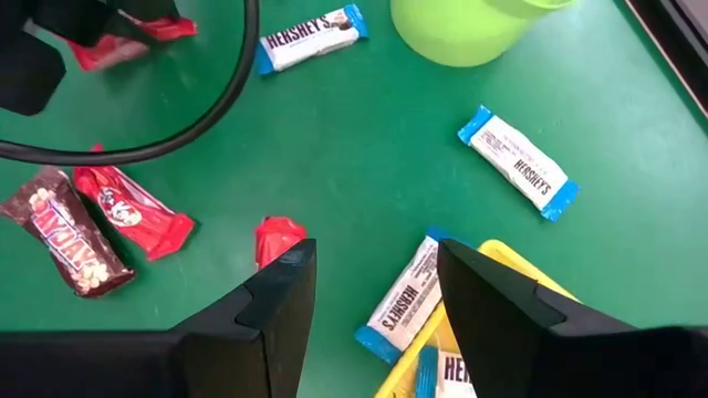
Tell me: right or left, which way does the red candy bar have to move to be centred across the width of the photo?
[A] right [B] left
A
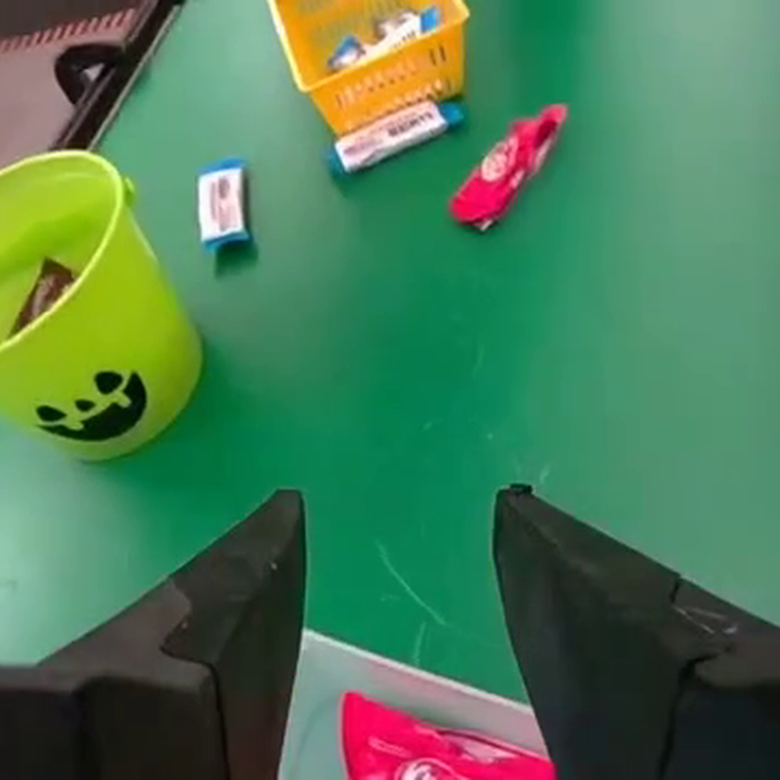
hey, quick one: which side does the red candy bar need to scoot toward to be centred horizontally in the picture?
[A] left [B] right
A
